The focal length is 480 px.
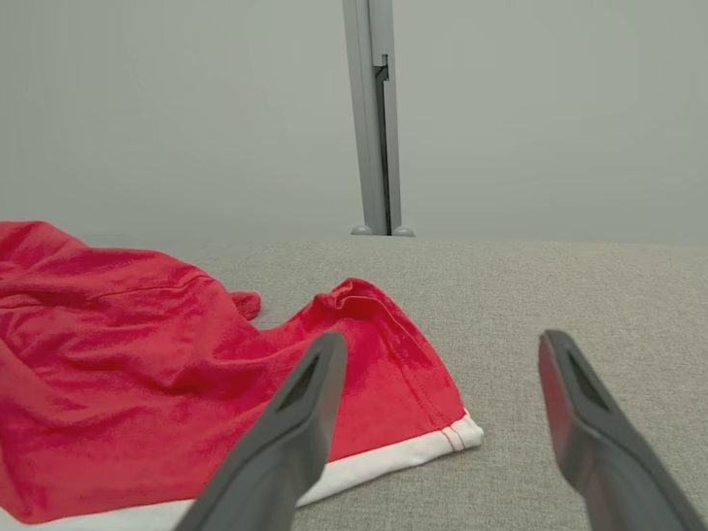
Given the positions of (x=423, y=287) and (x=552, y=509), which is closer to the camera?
(x=552, y=509)

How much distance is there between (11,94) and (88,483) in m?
0.89

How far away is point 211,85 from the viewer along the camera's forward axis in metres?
0.81

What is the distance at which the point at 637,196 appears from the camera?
2.382ft

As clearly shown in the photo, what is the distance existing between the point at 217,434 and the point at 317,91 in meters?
0.64

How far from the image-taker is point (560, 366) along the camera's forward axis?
0.274 feet

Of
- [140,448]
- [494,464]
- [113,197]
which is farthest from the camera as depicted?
[113,197]

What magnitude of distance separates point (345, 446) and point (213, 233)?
0.76 meters

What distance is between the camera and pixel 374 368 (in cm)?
27.1

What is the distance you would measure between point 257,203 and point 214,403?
25.94 inches

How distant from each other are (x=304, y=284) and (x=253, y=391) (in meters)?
0.14

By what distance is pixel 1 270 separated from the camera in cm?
35.7

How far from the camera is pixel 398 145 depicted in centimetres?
78.4

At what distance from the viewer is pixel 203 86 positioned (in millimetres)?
812

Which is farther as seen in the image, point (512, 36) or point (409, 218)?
point (409, 218)

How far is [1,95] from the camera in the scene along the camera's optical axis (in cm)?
89.7

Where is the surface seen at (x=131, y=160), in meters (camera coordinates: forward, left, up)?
(0.900, 0.374, 0.176)

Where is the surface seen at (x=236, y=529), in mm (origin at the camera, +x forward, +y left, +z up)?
(63, 15, -35)

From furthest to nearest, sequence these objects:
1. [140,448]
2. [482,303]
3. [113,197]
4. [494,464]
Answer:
[113,197]
[482,303]
[140,448]
[494,464]

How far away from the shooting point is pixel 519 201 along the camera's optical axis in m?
0.78

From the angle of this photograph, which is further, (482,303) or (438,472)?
(482,303)

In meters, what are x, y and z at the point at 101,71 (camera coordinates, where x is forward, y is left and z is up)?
(0.839, 0.391, 0.302)

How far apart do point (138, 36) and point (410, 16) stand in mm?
413
